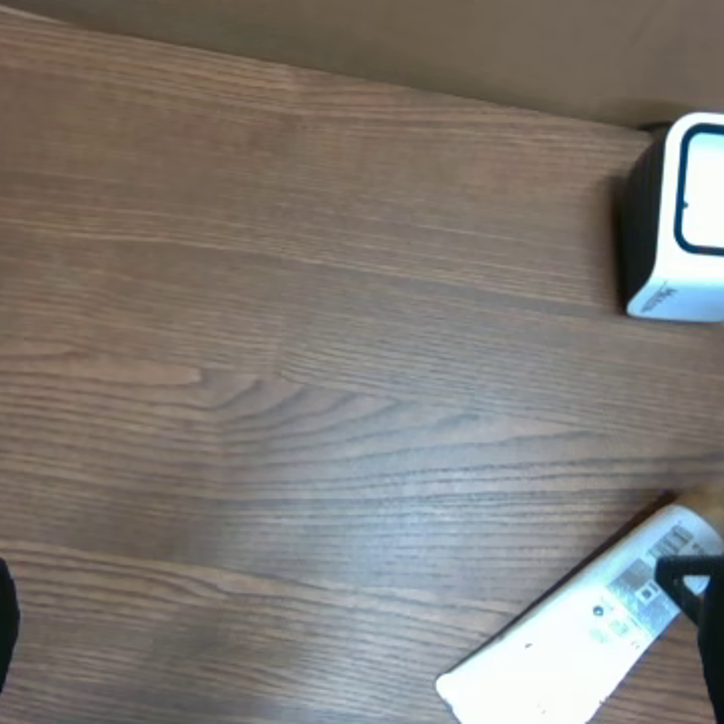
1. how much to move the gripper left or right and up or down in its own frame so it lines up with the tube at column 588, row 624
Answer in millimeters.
Right: 143 mm and down: 238 mm
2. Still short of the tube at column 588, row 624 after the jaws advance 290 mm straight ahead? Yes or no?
No
